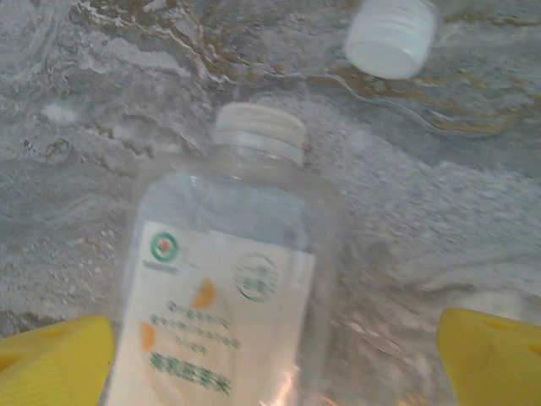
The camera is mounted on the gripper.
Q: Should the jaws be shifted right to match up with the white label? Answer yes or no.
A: No
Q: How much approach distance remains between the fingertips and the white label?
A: 2.4 cm
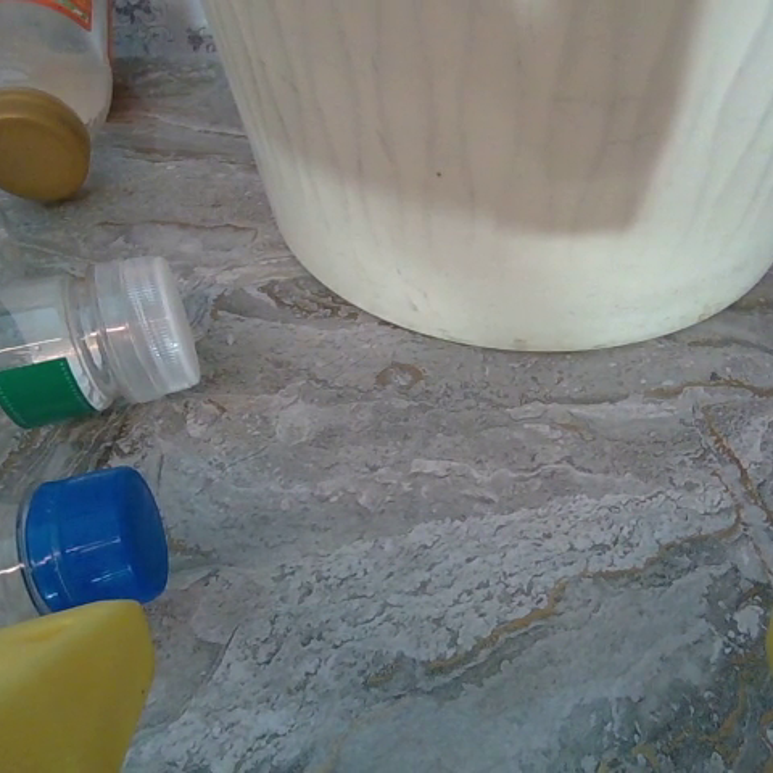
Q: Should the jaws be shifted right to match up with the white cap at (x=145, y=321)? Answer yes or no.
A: No
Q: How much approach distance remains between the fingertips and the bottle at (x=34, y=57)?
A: 23.8 cm
